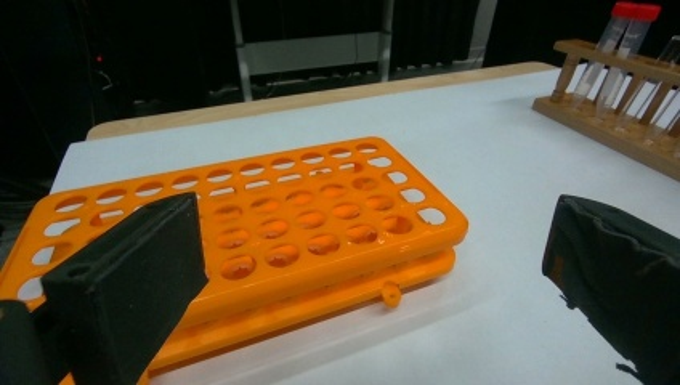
Order the orange tube rack at column 275, row 217 and the spot at pixel column 533, row 222 by distance to the camera: which is closest?
(A) the spot at pixel column 533, row 222
(B) the orange tube rack at column 275, row 217
B
Camera-to-spot at pixel column 619, row 295 range?
(A) 3.9 centimeters
(B) 6.7 centimeters
B
Looking at this photo, what's the depth of the spot at pixel column 536, row 294?
(A) 22.2 centimeters
(B) 35.1 centimeters
A
Let me know the depth of the spot at pixel column 446, row 226.
(A) 39.9 centimeters
(B) 20.2 centimeters
(C) 10.3 centimeters
(D) 5.2 centimeters
B
Check which of the spot at pixel column 318, row 191 and the spot at pixel column 238, row 37 is farther from the camera.
(A) the spot at pixel column 318, row 191
(B) the spot at pixel column 238, row 37
B
Need depth of the spot at pixel column 149, row 53 from the camera.
(A) 821.2 centimeters
(B) 275.9 centimeters
(C) 475.9 centimeters
(D) 159.9 centimeters
D
